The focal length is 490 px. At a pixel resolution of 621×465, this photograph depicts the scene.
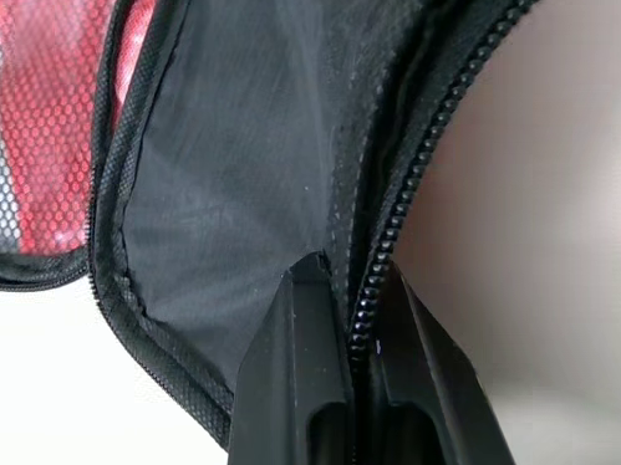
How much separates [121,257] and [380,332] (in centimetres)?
10.1

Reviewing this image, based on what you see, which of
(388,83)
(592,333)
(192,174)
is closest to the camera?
(388,83)

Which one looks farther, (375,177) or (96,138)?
(96,138)

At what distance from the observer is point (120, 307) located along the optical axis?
14.0 cm

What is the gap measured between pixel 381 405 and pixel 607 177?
0.207 feet

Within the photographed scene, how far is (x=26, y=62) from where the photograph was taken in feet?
0.556

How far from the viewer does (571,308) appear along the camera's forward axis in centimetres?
9.4

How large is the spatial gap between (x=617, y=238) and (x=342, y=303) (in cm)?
5.6

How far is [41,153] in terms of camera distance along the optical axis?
0.548 feet

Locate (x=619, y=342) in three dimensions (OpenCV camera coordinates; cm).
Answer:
(5.6, 2.0, 9.1)

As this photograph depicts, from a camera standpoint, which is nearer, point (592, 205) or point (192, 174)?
point (592, 205)

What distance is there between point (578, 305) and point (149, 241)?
10.6 centimetres

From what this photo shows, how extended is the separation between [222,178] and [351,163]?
0.208 ft

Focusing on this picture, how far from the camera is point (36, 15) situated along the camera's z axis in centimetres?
16.9

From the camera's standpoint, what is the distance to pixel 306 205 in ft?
0.340

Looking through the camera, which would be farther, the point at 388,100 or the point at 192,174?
the point at 192,174

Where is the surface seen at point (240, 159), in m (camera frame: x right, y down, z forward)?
(-0.017, -0.018, 0.122)

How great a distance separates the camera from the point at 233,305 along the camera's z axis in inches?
4.60

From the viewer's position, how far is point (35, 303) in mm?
178

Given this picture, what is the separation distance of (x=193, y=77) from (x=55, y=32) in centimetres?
6.8

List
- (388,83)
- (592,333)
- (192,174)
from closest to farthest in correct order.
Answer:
(388,83)
(592,333)
(192,174)

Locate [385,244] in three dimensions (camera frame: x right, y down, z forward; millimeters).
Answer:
(10, 2, 66)

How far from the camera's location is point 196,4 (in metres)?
0.136
